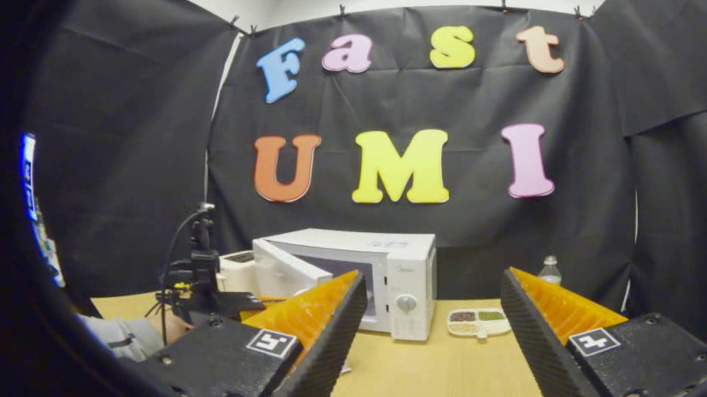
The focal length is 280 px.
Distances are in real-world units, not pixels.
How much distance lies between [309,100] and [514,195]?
887mm

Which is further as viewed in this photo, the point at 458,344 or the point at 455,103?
the point at 455,103

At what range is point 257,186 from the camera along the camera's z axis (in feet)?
3.538

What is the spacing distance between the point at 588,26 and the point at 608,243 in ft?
3.434

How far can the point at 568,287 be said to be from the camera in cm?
66.3

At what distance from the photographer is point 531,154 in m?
0.736

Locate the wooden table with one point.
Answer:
[422, 392]

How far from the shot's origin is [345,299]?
12.5 cm

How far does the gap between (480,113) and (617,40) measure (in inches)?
27.52

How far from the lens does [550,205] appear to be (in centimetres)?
71.0

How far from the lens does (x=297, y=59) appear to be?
3.448ft

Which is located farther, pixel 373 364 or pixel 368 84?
pixel 368 84

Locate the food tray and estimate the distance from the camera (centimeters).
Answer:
(479, 321), 57.6 centimeters

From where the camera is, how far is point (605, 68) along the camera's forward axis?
584 mm

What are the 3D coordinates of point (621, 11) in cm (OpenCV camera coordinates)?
(93.5, -78.3, 37.5)

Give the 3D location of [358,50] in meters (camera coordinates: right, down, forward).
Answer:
(-0.013, -0.689, 0.988)

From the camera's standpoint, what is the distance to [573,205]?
0.678m

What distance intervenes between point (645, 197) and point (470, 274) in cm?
66.9

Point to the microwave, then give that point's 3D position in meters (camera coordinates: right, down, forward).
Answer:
(374,281), at (0.038, 0.207, 0.576)

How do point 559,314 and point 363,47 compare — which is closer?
point 559,314
